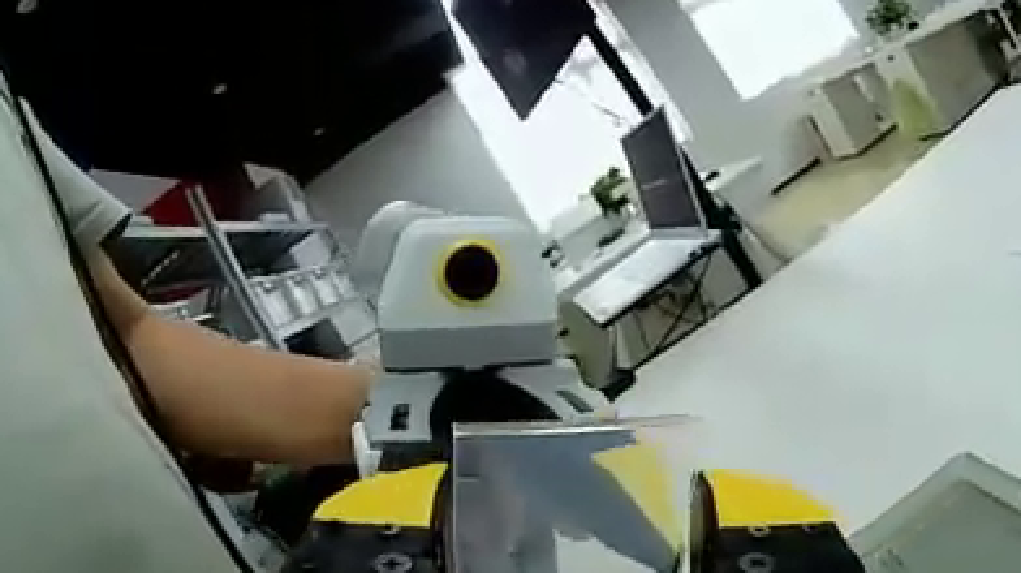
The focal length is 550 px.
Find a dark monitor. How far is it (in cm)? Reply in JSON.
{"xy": [657, 165], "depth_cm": 107.8}
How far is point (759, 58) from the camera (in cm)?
461.9
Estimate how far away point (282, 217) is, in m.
2.84
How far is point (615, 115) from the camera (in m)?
4.32
